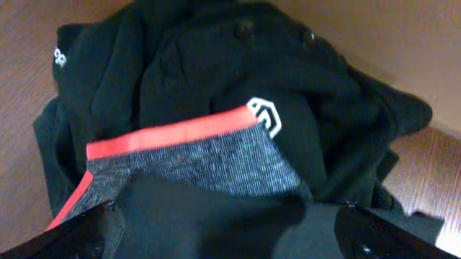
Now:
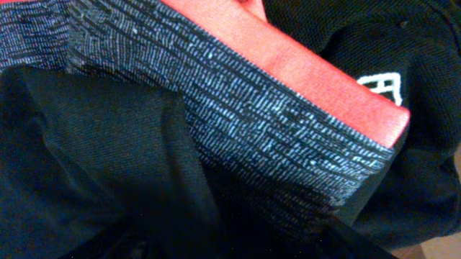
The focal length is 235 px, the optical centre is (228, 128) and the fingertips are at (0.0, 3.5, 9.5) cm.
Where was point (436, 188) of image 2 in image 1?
[365, 113]
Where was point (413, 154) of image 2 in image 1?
[326, 109]
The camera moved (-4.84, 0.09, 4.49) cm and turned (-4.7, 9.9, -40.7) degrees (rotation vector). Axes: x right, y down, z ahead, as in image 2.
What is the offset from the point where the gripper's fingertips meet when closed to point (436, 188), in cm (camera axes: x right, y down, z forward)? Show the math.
Same point in image 1: (365, 113)
Lens distortion: small
Without the rotation = (365, 113) rotated by (4.7, -9.9, 40.7) degrees = (303, 169)
Disparity in x = 303 - 436 = -133 px
Pixels from centre = 303 - 228 = 75 px
Depth = (focal length * move right - pixels from centre * move ahead) / disparity = (235 * (-4.84) - 75 * 4.49) / (-133) = (-1137.4 - 336.75) / (-133) = -1474.15 / (-133) = 11.1 cm
Right of the camera ≈ 10.0 cm
Down from the camera ≈ 2.9 cm
From the fingertips = (right, down, depth) - fingertips = (10.0, 2.9, 11.1) - (0.0, 3.5, 9.5) = (10.0, -0.6, 1.6) cm
Between the fingers? no
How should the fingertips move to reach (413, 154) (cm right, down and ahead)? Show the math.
Same point in image 1: (326, 109)
Lens distortion: small
Without the rotation = (326, 109) rotated by (4.7, -9.9, 40.7) degrees = (280, 144)
Disparity in x = 280 - 413 = -133 px
Pixels from centre = 280 - 228 = 52 px
Depth = (focal length * move right - pixels from centre * move ahead) / disparity = (235 * (-4.84) - 52 * 4.49) / (-133) = (-1137.4 - 233.48) / (-133) = -1370.88 / (-133) = 10.3 cm
Right of the camera = (x - centre x) * depth / focal length = (413 - 228) * 10.3 / 235 = 8.1 cm
Down from the camera = (y - centre y) * depth / focal length = (154 - 128) * 10.3 / 235 = 1.1 cm
From the fingertips = (right, down, depth) - fingertips = (8.1, 1.1, 10.3) - (0.0, 3.5, 9.5) = (8.1, -2.4, 0.8) cm
Between the fingers? no
